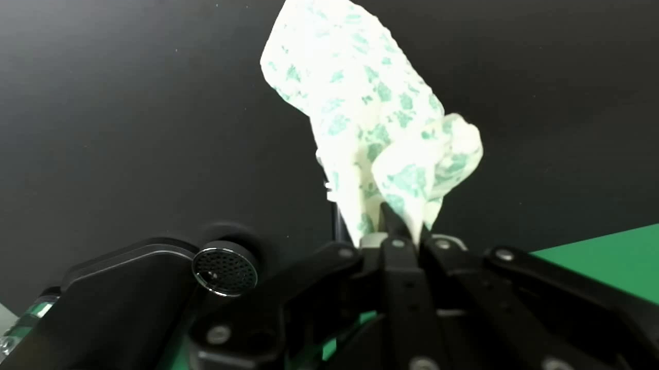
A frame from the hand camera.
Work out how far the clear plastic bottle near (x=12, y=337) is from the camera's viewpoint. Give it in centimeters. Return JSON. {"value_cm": 54.7}
